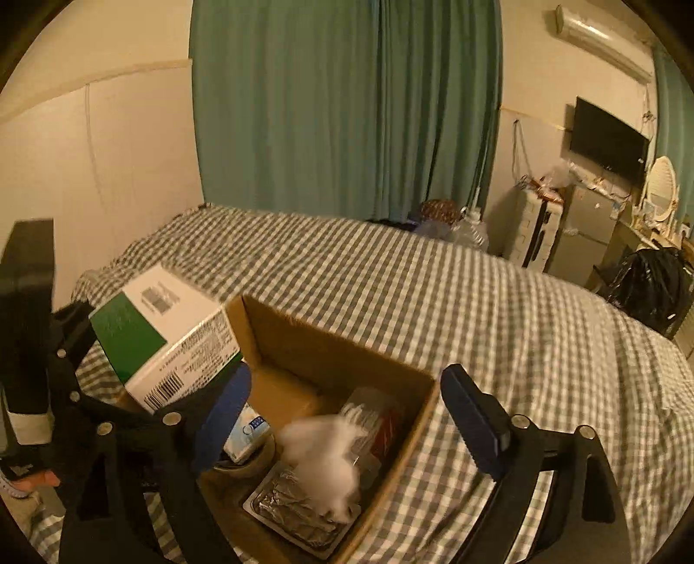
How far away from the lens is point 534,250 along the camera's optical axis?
1378mm

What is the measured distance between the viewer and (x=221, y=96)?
0.661 metres

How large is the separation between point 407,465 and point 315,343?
15.5 centimetres

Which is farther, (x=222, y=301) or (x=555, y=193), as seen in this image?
(x=555, y=193)

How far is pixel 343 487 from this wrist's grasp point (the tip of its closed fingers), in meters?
0.132

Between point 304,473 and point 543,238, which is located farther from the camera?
point 543,238

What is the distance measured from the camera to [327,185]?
1.467 m

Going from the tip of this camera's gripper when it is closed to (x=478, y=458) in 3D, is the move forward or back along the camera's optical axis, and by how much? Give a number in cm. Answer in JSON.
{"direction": "back", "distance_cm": 6.2}

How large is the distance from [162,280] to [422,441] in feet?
0.904

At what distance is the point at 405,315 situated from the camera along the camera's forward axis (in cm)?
37.1

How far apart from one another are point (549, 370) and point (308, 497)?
0.318 meters

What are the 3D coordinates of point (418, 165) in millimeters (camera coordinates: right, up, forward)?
(582, 1024, 1961)

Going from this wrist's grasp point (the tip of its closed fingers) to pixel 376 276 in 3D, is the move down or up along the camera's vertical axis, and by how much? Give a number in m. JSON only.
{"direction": "up", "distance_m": 0.061}

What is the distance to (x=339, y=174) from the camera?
1551mm

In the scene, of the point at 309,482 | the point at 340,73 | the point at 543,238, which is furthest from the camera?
the point at 543,238

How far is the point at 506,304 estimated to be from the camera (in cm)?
37.0

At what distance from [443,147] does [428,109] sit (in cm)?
33.1

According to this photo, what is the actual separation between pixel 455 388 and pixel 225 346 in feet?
0.420

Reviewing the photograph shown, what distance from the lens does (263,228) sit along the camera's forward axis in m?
0.595

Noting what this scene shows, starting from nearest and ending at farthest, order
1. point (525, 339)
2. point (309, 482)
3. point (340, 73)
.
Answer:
1. point (309, 482)
2. point (525, 339)
3. point (340, 73)

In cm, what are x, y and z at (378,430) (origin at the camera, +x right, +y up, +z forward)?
(2.7, -12.3, 21.3)

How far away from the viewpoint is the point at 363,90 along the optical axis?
58.12 inches

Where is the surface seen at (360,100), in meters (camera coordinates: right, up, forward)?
(0.090, 1.301, 1.490)

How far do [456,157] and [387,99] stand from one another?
71.6 centimetres

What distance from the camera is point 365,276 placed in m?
0.435

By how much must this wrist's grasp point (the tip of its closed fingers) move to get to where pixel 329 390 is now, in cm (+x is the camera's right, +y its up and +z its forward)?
(-2.1, -7.4, 15.5)

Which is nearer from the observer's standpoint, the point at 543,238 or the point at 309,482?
the point at 309,482
